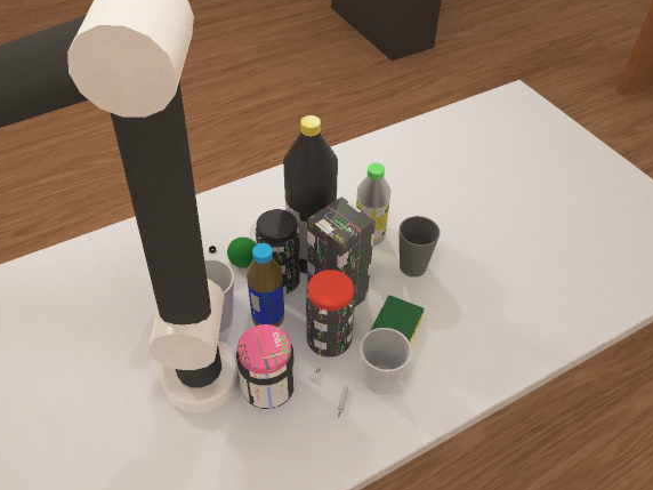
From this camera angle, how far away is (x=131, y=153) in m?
0.627

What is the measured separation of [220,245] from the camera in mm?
1208

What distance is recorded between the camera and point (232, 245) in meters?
1.140

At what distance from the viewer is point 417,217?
1.129 meters

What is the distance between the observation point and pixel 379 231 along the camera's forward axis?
1187 mm

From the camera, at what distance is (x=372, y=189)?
3.664 ft

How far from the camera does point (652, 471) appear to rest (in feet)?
5.220

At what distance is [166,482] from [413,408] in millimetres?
383

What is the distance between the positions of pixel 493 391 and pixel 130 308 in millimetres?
625

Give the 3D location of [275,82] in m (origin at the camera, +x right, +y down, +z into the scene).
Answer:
(-0.216, -0.686, 2.683)

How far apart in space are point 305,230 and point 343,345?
20.4 cm

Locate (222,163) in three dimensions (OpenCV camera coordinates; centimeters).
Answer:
(-38.5, -29.8, 233.4)

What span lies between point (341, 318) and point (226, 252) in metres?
0.326

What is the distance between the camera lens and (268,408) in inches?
38.41

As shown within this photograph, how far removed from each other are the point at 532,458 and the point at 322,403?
85.9 cm

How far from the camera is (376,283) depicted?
3.776 feet

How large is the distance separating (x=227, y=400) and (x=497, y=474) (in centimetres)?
88.7

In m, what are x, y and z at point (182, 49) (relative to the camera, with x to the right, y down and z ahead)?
(-0.128, -0.173, 0.560)
